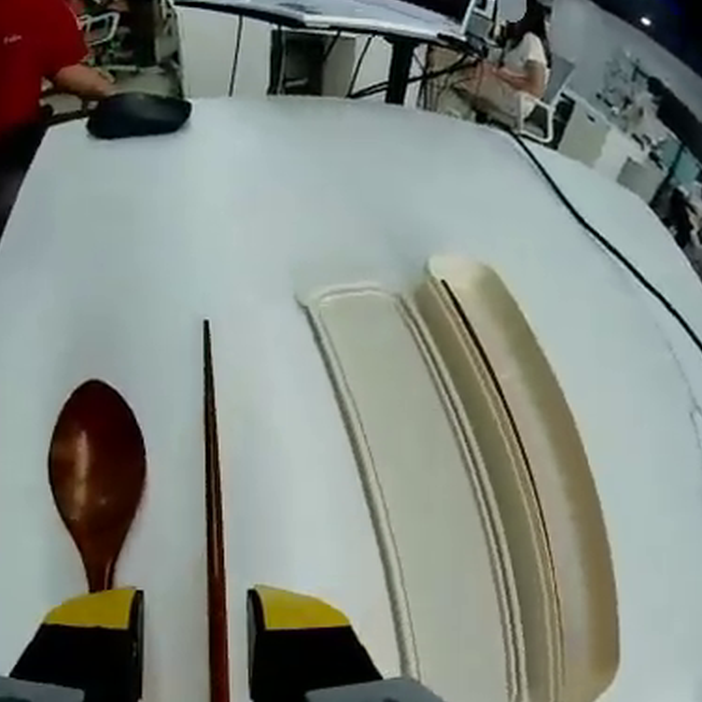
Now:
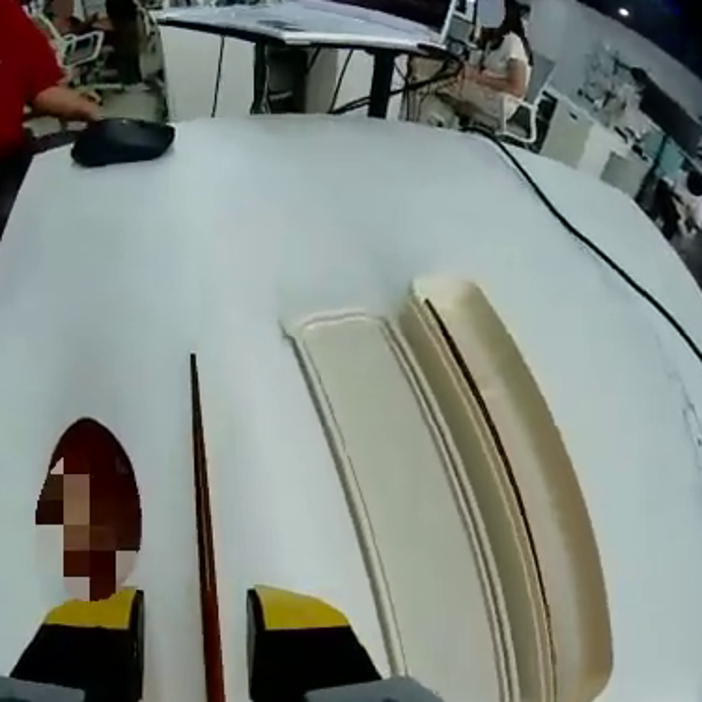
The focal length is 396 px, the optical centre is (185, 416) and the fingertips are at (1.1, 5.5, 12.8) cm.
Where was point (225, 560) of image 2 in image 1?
[234, 539]
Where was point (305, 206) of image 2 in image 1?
[321, 183]
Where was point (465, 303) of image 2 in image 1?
[481, 284]
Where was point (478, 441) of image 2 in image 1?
[494, 424]
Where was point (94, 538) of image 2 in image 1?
[98, 509]
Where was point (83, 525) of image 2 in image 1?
[87, 494]
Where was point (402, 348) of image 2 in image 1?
[418, 325]
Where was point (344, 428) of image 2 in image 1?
[360, 404]
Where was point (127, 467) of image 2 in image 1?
[135, 430]
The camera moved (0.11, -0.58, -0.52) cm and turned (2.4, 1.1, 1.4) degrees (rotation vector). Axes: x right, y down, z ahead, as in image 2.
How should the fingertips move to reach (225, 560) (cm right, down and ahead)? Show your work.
In image 1: (234, 539)
Lens distortion: small
Corrected for the turn = (234, 539) rotated by (-2.4, -1.1, -1.4) degrees = (230, 556)
Shift in x = 230 - 225 = 5 px, too small to triangulate
Estimated depth ≈ 14.7 cm
Right of the camera ≈ 1.6 cm
Down from the camera ≈ 5.7 cm
Offset = (right, down, depth) - fingertips = (1.6, 5.7, 14.7) - (1.1, 5.5, 12.8) = (0.5, 0.2, 1.9) cm
Between the fingers? no
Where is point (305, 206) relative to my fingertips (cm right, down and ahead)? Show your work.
In image 1: (321, 183)
Lens distortion: too large to triangulate
Estimated depth ≈ 24.8 cm
Right of the camera ≈ 8.6 cm
Down from the camera ≈ -15.2 cm
Offset = (right, down, depth) - fingertips = (8.6, -15.2, 24.8) - (1.1, 5.5, 12.8) = (7.5, -20.7, 12.0) cm
Between the fingers? no
